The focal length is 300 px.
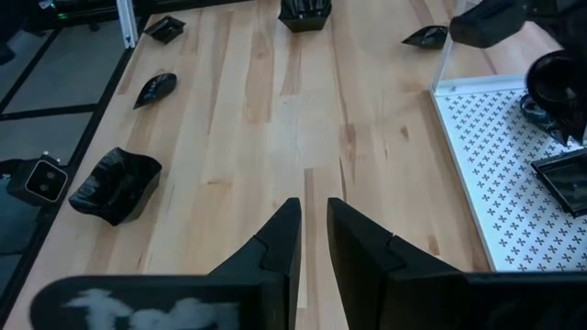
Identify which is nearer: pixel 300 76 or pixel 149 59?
pixel 300 76

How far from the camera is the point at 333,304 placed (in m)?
0.275

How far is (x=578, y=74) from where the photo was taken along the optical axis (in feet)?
0.872

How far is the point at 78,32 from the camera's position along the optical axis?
250.7 cm

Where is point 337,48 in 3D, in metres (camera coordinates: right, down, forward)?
(0.074, -0.188, 0.481)

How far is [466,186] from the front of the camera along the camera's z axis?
31.3cm

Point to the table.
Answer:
(274, 119)

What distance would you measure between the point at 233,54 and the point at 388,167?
0.328 meters

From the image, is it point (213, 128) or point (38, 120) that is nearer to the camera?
point (213, 128)

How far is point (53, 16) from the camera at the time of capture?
64.7 cm

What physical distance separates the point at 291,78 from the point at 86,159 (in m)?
0.317

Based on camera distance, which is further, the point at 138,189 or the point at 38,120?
the point at 38,120

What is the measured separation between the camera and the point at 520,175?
315mm

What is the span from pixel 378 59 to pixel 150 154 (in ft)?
1.177

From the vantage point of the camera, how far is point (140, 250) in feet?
1.088

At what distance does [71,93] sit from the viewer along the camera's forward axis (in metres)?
2.037

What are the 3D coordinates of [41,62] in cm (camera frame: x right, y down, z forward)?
(-195.7, -80.2, 232.2)

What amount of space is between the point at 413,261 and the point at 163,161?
390 millimetres
